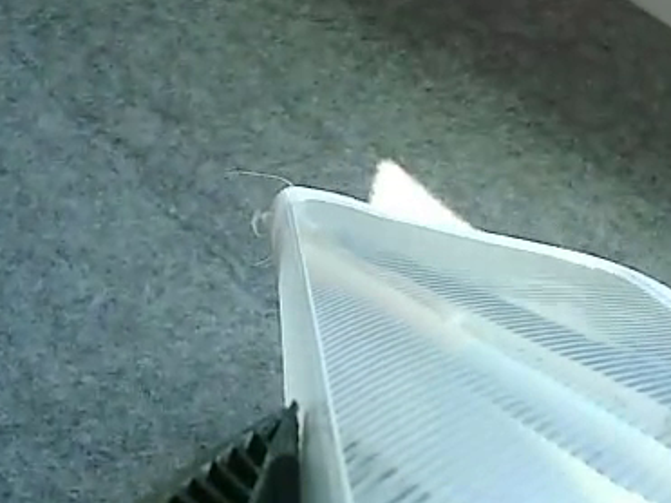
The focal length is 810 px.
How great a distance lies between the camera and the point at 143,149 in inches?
15.15

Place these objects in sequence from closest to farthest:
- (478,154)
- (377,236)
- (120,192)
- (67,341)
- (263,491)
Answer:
(263,491) < (377,236) < (67,341) < (120,192) < (478,154)

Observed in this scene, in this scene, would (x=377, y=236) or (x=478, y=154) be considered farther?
(x=478, y=154)

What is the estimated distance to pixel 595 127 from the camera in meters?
0.43

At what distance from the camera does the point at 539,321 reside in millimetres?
224

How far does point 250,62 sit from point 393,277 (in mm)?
231

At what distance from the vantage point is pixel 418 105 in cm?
42.2

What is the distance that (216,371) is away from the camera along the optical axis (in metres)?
0.32

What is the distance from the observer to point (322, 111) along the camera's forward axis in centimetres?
41.3

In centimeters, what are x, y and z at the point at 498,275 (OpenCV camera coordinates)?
(4.7, 0.7, 23.5)

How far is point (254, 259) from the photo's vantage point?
356mm

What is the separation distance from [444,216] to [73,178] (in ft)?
0.56

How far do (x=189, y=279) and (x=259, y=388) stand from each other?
5.9 cm

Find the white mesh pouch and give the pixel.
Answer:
(525,402)

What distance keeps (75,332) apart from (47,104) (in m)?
0.13

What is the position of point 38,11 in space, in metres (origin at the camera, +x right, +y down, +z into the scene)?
(-0.152, -0.123, 0.430)

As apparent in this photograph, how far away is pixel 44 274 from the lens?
1.115 feet

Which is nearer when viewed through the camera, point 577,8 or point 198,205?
point 198,205
